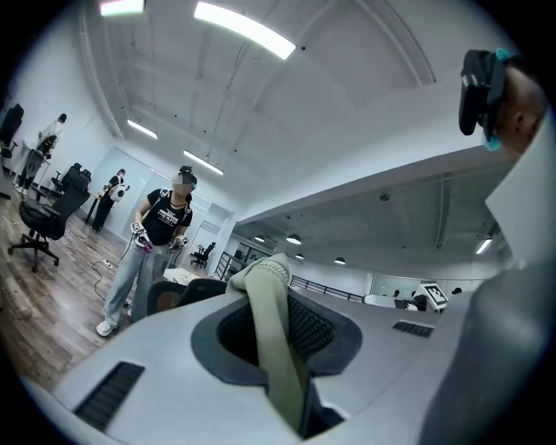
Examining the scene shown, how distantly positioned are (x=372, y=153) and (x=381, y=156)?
160 mm

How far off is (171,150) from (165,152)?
0.721 feet

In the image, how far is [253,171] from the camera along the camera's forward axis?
390.2cm

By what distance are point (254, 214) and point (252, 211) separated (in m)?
0.386

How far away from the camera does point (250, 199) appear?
4518 mm

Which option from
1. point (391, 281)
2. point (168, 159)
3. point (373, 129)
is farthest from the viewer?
point (391, 281)

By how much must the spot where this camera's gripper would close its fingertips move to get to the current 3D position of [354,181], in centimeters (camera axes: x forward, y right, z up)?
(104.1, 77.4, 46.6)

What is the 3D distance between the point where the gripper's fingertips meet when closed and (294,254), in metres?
7.049

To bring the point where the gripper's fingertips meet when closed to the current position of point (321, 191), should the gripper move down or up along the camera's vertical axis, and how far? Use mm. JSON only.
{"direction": "up", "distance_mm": 430}

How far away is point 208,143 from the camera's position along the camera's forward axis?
330.7 cm

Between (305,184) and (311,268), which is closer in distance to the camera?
(305,184)

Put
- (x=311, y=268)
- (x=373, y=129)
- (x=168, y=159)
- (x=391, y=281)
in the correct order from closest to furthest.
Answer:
(x=373, y=129), (x=168, y=159), (x=391, y=281), (x=311, y=268)

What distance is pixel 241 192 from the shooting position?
4714 millimetres

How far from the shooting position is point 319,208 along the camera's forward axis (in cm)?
364.6

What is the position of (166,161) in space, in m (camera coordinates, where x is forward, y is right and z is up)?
(3.354, -3.627, 2.045)

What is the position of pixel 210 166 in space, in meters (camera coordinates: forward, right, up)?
(2.966, -1.648, 1.428)

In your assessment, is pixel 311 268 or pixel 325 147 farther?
pixel 311 268

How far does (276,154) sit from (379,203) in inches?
107.31

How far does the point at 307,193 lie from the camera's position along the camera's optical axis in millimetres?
1736

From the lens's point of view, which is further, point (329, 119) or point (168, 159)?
point (168, 159)

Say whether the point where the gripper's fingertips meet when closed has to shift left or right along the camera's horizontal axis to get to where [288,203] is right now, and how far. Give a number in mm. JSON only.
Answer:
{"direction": "right", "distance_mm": 203}

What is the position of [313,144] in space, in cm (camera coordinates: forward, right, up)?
(238.1, 75.9, 159.2)

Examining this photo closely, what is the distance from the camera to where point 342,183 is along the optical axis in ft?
4.154

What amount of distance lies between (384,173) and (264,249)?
6.412m

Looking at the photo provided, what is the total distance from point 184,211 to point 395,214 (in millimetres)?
4002

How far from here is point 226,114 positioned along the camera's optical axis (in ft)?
7.705

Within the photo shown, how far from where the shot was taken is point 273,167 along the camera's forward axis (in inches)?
138.31
